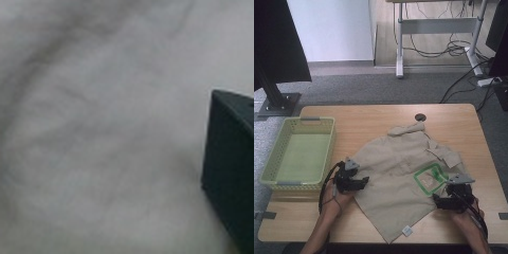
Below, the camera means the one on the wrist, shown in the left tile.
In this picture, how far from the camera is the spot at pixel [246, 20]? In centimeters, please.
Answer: 13.1 cm.
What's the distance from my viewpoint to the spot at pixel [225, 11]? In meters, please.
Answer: 0.131 m.
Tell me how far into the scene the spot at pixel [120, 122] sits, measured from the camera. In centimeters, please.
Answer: 10.3 cm.
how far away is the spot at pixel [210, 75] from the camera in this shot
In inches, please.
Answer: 4.7 in.
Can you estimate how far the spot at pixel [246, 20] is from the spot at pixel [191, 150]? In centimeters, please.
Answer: 4.7 cm.
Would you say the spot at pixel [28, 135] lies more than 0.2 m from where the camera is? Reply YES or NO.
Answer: NO.
